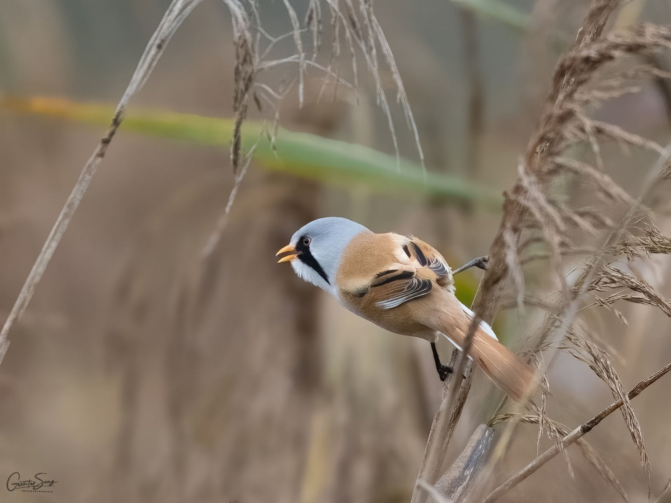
Is the spot at (426, 37) or is the bird at (402, 293) the farther one from the camera?
spot at (426, 37)
For this image, determine the depth of the spot at (314, 169). [cm] Number only.
33.2
Along the viewing direction, how far away is the spot at (221, 44) in cm? Number only.
31.2
What's the 3D distance the spot at (221, 44) to the bird at (402, 293) in cm? Number only.
16.1
The spot at (361, 291) is how far from the camera in cm? Number only.
27.5
